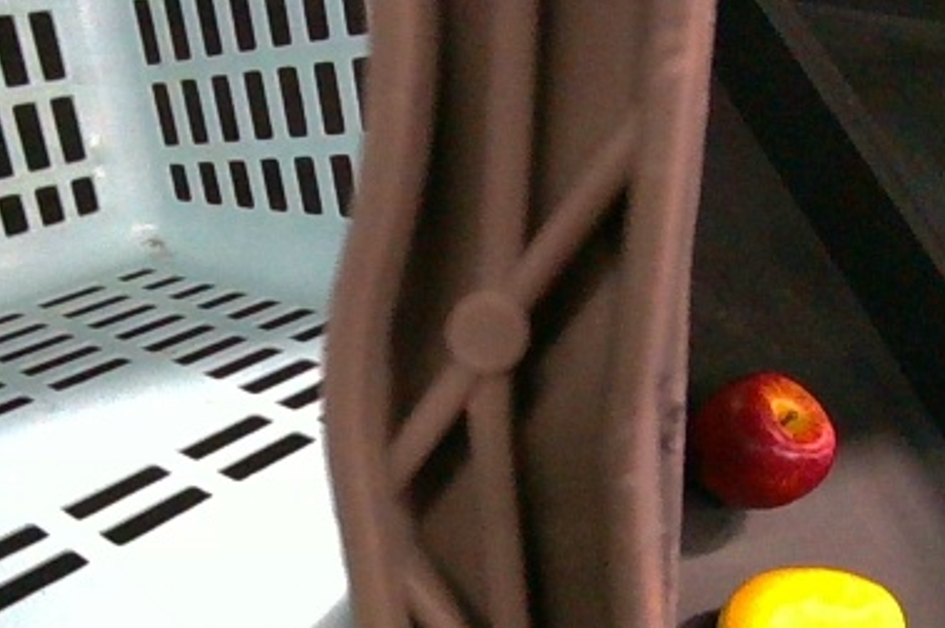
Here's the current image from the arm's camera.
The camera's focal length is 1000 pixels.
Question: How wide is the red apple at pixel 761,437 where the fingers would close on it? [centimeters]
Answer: 8

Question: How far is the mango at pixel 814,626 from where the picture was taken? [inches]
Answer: 20

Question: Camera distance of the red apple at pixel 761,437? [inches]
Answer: 22

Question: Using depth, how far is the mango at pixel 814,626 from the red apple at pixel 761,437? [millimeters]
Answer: 109

